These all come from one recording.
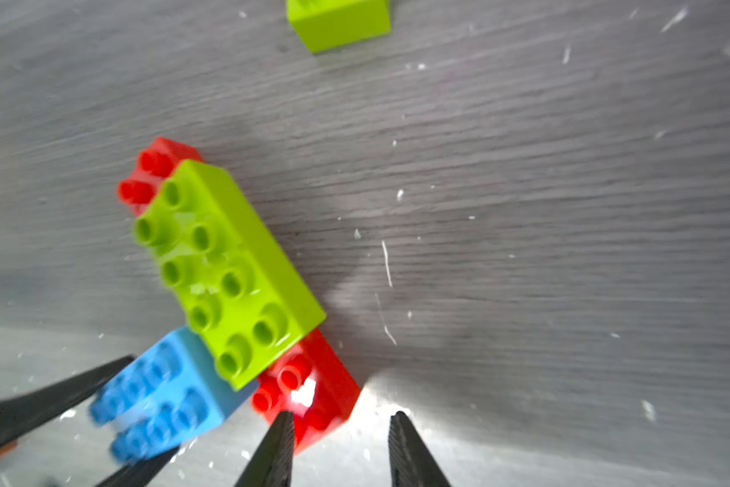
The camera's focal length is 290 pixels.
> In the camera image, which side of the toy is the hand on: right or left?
right
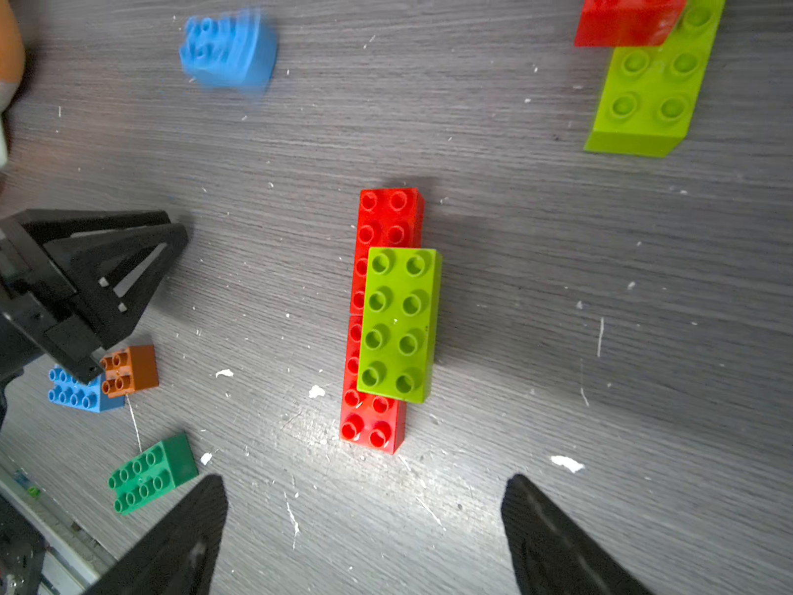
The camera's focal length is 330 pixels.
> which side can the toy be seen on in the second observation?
left
